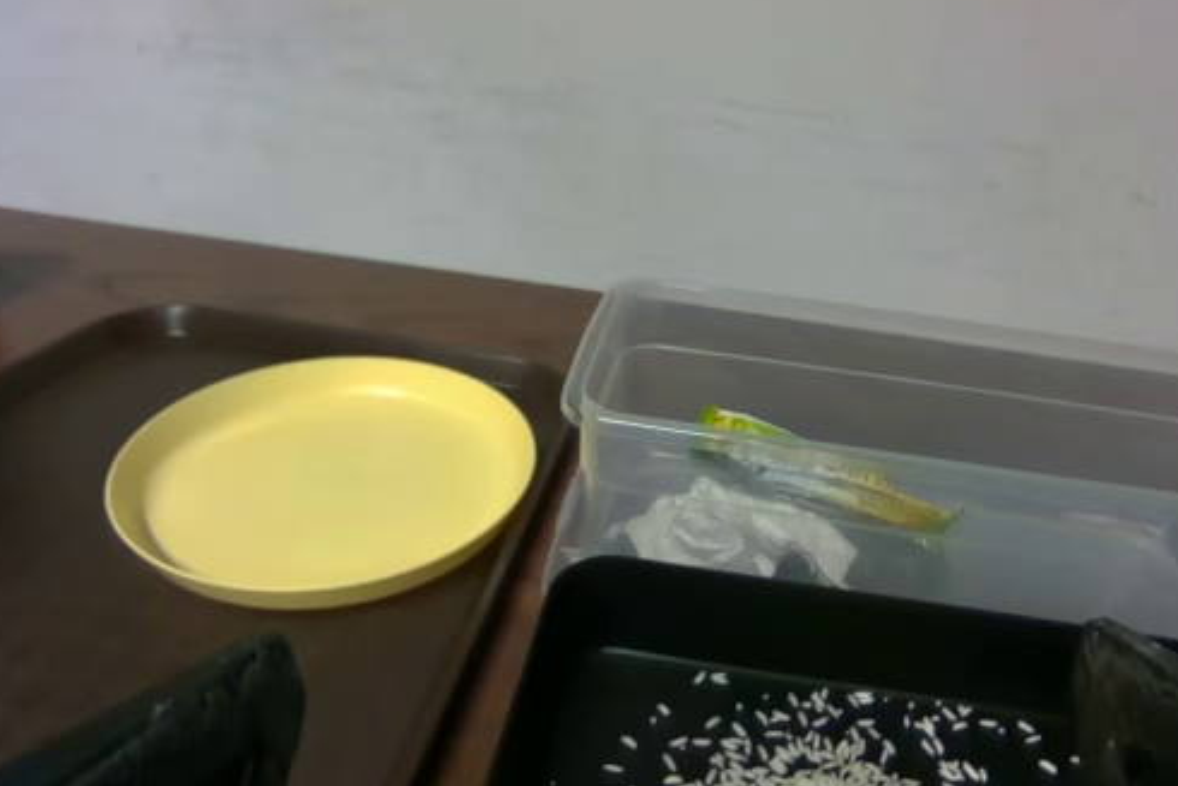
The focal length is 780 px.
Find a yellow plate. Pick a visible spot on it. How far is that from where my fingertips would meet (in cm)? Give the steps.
Where the fingertips would meet: at (667, 696), depth ≈ 9.5 cm
Yellow plate: at (325, 477), depth ≈ 37.8 cm
Ahead = object depth - fingertip depth = 37.8 - 9.5 = 28.3 cm
Right of the fingertips ≈ -16.6 cm
Down from the fingertips ≈ -0.2 cm
Straight-line distance = √(ahead² + right² + down²) = √(28.3² + (-16.6)² + (-0.2)²) = 32.8 cm
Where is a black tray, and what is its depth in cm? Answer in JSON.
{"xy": [652, 621], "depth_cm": 30.4}
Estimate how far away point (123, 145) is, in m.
0.596
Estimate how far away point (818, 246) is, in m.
0.576
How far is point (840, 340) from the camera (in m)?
0.374
